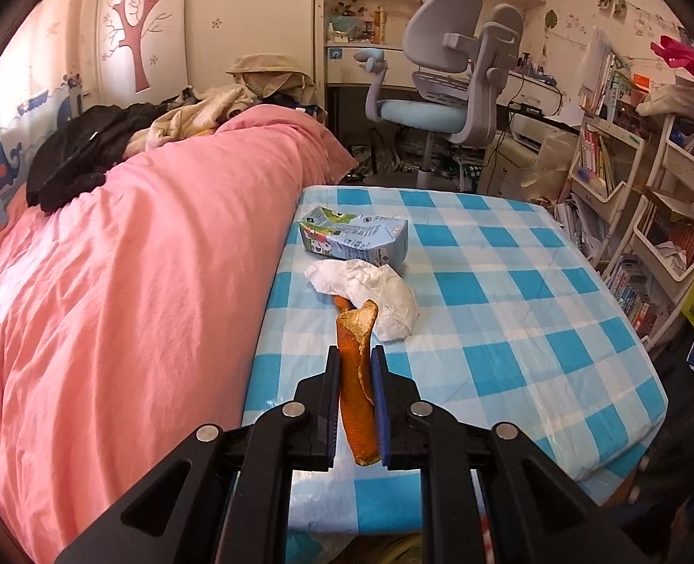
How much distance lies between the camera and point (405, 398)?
0.286ft

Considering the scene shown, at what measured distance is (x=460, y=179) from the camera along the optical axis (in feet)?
4.78

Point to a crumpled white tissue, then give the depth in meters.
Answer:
(377,289), 0.261 meters

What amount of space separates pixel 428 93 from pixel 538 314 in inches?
27.17

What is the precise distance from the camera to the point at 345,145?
1448 millimetres

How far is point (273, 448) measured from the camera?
0.201 feet

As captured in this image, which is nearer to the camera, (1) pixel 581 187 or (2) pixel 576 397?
(2) pixel 576 397

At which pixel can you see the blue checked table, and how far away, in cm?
(514, 316), 27.6 cm

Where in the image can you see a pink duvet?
[126, 284]

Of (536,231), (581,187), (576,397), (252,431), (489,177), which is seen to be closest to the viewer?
(252,431)

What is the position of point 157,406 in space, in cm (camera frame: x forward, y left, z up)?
(15.0, 13.4, -8.7)

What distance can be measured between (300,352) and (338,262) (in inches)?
3.86

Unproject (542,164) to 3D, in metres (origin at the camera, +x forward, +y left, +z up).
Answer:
(0.837, -0.767, 0.466)

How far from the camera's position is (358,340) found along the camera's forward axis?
12.5cm

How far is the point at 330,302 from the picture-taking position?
0.29 m

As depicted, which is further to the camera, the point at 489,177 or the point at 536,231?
the point at 489,177

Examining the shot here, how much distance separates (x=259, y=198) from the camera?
37.5 centimetres

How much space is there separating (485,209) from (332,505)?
19.42 inches

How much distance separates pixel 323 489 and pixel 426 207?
16.69 inches

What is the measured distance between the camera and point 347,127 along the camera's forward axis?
158.4 cm

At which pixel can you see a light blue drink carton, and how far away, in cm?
[354, 236], 30.3 cm

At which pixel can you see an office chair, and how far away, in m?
(450, 97), 0.650 m
